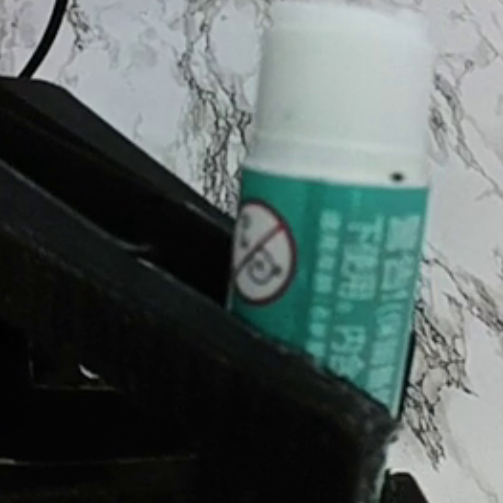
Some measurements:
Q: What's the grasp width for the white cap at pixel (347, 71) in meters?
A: 0.016 m
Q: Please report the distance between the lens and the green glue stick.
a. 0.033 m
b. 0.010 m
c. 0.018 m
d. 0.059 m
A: d
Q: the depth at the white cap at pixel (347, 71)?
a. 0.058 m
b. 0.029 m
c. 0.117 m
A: a
